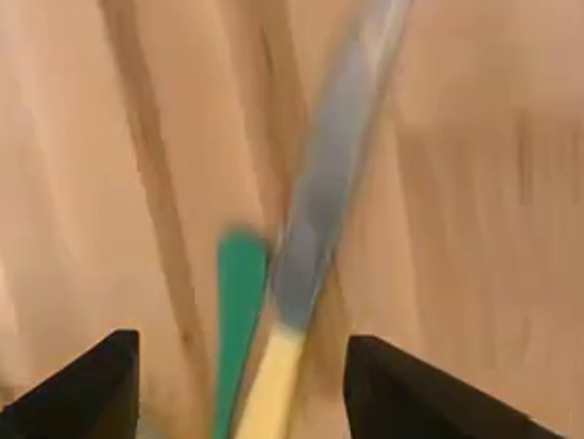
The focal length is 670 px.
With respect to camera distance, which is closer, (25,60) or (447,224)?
(447,224)

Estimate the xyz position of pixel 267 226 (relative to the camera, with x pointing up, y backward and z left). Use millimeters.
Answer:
(-2, -204, 8)

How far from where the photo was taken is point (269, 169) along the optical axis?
7.77 inches

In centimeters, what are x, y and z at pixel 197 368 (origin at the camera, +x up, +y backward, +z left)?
(-5.3, -23.2, 3.4)

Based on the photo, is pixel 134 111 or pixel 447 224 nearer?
pixel 447 224

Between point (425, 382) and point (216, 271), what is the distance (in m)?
0.136

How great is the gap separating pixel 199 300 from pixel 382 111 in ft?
0.292

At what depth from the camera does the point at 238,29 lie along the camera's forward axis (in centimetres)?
18.9

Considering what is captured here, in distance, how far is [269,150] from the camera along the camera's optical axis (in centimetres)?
19.6

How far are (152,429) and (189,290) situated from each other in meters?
0.065

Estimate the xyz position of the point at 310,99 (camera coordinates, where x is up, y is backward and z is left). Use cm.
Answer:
(3.2, -18.6, -0.4)

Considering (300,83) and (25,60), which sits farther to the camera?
(25,60)

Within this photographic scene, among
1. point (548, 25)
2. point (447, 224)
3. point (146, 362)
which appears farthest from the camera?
point (146, 362)

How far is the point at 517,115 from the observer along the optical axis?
0.166 meters

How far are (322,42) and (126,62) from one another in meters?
0.066

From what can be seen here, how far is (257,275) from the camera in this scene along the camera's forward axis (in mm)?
208

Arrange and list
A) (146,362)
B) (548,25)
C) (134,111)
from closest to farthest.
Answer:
(548,25), (134,111), (146,362)

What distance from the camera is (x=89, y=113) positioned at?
220mm

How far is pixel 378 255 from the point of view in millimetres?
191

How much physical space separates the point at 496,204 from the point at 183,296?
0.106 m

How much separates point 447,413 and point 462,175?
10.6 cm

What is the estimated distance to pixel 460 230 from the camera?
0.588 feet

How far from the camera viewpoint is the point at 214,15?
191 millimetres
